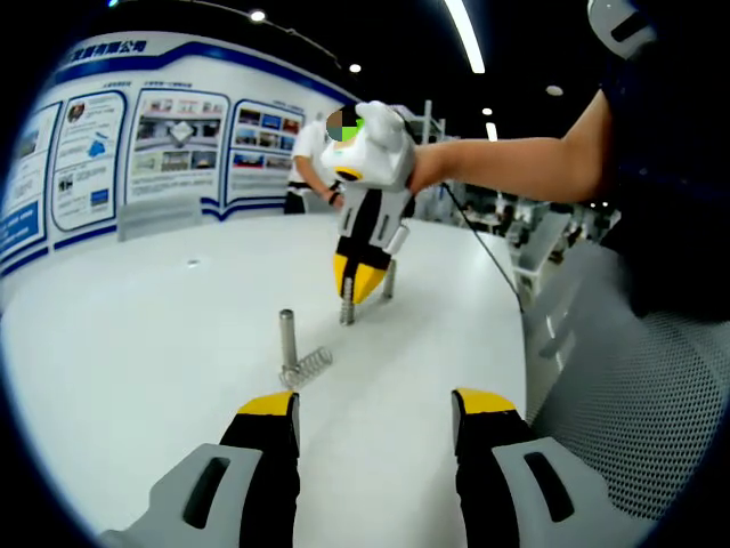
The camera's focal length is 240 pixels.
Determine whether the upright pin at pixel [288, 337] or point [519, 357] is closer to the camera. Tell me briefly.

The upright pin at pixel [288, 337] is nearer.

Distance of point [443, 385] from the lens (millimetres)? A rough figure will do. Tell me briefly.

198 mm from the camera.

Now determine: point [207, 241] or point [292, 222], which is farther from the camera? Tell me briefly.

The farther one is point [292, 222].

